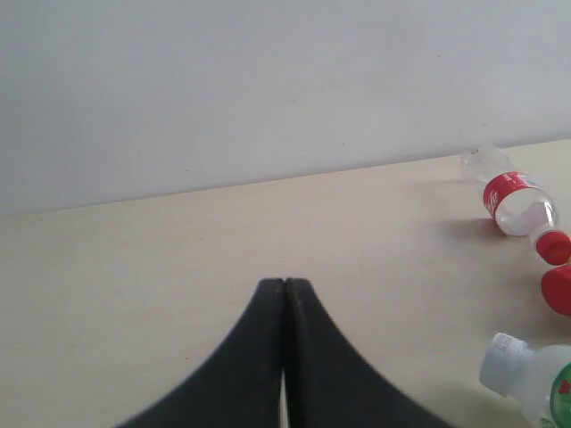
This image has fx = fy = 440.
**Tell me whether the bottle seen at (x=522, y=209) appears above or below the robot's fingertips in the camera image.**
above

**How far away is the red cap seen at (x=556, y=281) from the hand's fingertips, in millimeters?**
349 millimeters

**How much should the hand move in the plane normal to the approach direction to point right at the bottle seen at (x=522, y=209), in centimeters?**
right 25.5 centimeters and down 11.0 centimeters

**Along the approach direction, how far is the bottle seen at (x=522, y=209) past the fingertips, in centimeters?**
34.0 centimeters

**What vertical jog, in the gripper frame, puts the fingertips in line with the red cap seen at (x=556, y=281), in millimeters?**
down 130 millimeters

